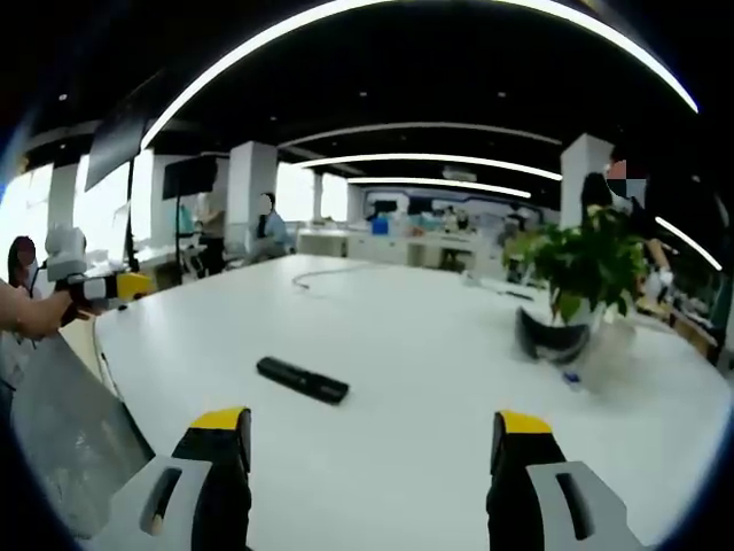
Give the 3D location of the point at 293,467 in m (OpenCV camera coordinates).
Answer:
(-0.076, 0.173, 0.192)

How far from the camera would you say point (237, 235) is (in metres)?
3.33

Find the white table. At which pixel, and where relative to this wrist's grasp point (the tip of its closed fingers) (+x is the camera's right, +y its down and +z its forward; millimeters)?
[437, 346], offset (123, 42, 324)

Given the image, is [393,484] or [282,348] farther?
[282,348]

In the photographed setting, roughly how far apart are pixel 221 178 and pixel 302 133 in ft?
5.74

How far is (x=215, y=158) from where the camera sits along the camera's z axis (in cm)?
148.7

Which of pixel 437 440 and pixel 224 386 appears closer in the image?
pixel 437 440

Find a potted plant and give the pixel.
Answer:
(578, 276)

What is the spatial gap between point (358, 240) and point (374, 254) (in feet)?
0.92

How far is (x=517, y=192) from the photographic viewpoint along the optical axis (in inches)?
182.44

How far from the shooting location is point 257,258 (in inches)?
99.24

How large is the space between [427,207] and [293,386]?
5790mm

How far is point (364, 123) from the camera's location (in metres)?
3.14

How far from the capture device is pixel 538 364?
37.4cm

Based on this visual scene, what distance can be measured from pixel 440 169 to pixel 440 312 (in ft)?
18.64

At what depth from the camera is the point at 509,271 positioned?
7.661ft

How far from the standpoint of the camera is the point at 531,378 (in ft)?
1.10

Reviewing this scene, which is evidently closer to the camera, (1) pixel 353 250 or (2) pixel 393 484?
(2) pixel 393 484

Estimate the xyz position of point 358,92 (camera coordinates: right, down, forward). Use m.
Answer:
(-0.122, -2.499, 2.212)
